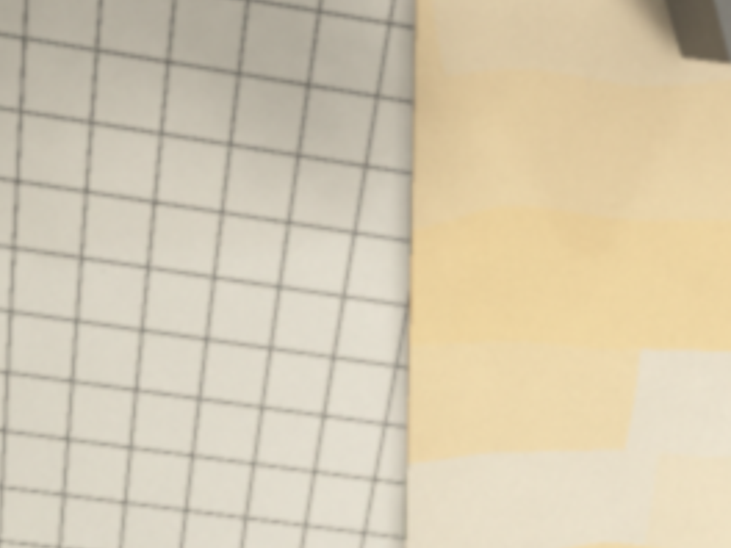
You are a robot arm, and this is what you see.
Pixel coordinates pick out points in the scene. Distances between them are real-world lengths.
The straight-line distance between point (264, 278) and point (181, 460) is 5 centimetres.
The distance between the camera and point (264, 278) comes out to 21 centimetres.
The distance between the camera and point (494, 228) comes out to 21 centimetres.
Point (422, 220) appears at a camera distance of 21 centimetres.
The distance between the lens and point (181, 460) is 22 centimetres.
